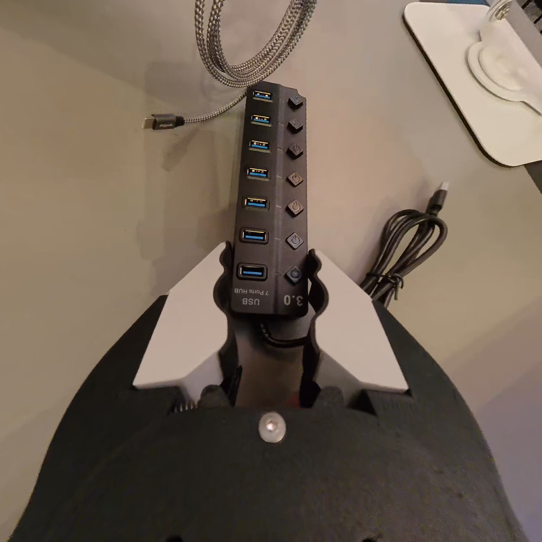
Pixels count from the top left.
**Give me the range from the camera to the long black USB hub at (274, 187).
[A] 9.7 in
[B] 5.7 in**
B

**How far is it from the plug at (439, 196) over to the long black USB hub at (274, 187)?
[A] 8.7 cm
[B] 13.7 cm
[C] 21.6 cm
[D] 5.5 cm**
B

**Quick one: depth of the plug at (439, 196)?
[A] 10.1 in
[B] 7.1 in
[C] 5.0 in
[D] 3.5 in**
B

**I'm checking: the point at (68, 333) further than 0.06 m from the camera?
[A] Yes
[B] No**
A

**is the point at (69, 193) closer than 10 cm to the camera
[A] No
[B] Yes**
A

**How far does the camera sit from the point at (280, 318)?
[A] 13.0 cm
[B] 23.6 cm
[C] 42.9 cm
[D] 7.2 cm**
A

